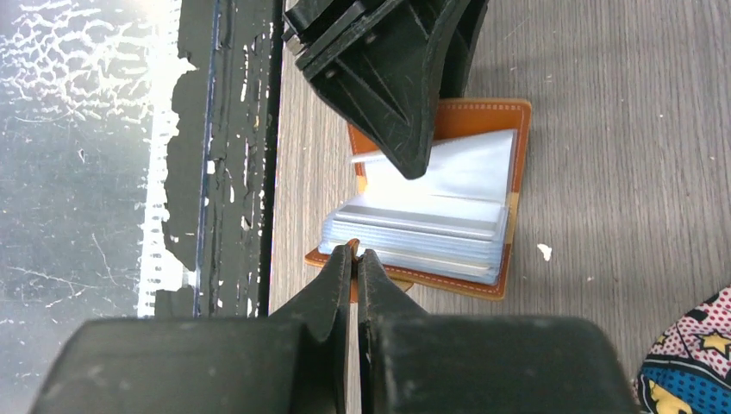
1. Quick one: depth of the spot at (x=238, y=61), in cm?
31.8
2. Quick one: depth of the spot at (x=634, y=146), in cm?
20.8
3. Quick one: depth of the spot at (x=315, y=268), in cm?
27.3
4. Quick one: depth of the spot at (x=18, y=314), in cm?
38.7
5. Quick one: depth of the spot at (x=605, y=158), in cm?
21.3
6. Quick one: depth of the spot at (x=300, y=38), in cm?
16.0
